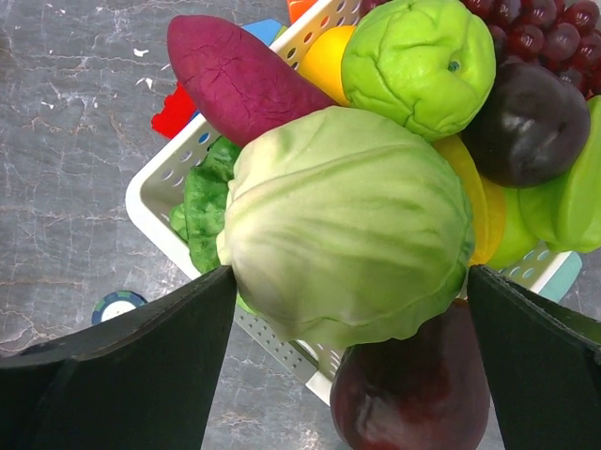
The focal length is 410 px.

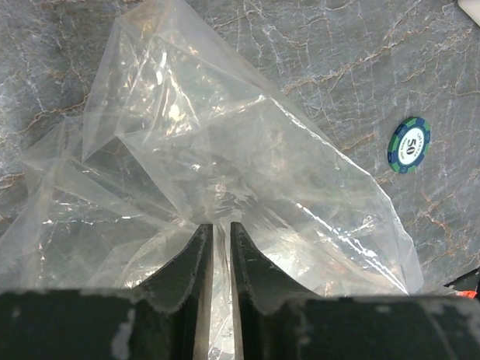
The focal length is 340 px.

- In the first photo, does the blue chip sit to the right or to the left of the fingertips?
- left
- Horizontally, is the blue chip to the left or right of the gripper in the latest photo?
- right
